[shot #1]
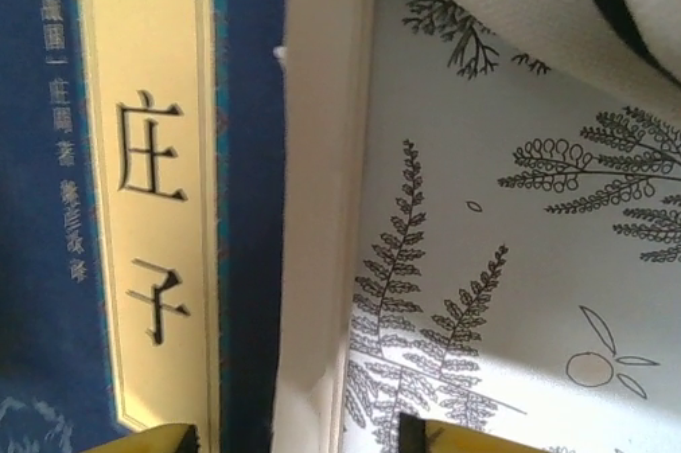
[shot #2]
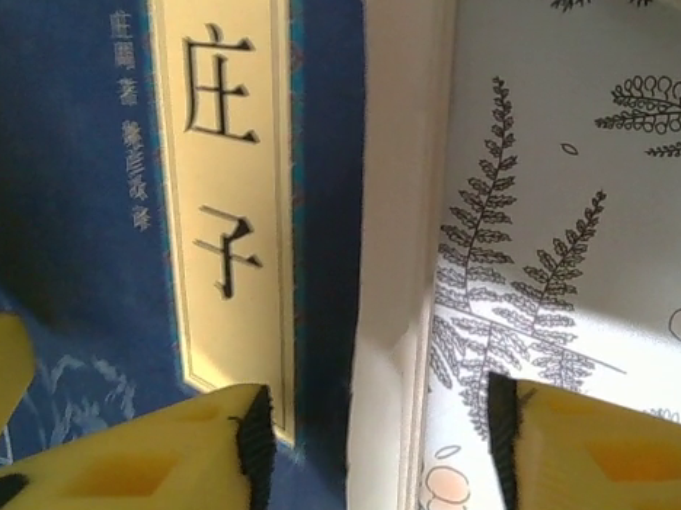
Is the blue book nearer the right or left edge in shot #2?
Left

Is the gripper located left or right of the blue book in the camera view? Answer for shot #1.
Right

